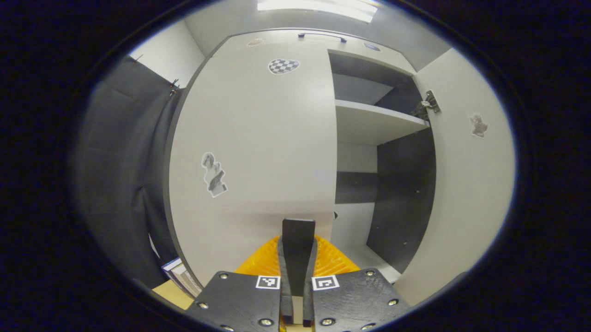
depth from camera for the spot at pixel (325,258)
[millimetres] Looks like 100 mm.
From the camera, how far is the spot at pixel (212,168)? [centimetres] Roughly 17.5 cm.
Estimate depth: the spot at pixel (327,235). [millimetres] Close to 164 mm.
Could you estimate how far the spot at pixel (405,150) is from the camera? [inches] About 13.2 in.
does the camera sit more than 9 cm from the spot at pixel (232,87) yes
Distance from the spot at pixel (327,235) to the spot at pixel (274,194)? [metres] They're about 0.088 m apart.
